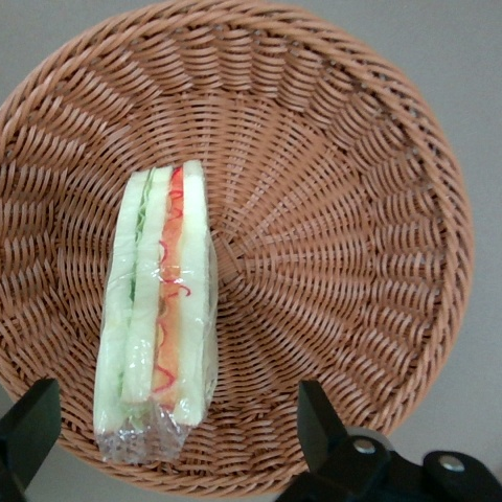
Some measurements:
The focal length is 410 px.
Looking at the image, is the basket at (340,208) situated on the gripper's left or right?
right
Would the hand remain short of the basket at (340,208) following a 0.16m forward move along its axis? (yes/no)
No
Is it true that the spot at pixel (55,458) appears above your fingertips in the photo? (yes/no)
No
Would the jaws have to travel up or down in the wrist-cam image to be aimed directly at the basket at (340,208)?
up
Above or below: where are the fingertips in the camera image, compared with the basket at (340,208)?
Below
